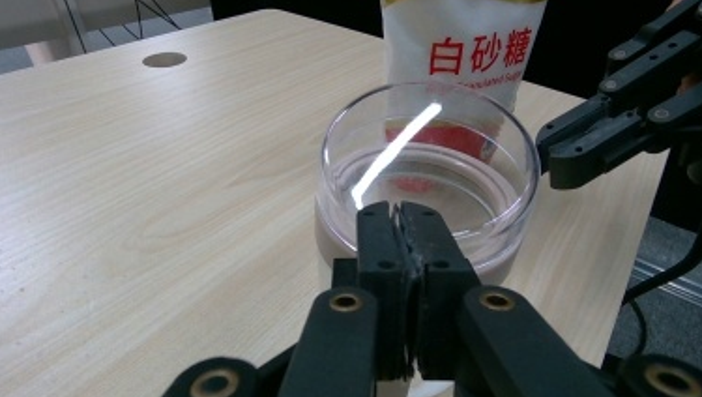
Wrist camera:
<question>For this image, determine the depth of the spot at (414, 51). (Unit: cm) Tell me briefly.</question>
<answer>Roughly 23.1 centimeters.</answer>
<question>Depth to the spot at (530, 261), please. (Unit: cm) Tell me briefly.</question>
<answer>Roughly 25.7 centimeters.</answer>
<question>Which sits in front relative to the camera, the spot at (146, 124) or the jar? Tell me briefly.</question>
<answer>The jar is closer to the camera.</answer>
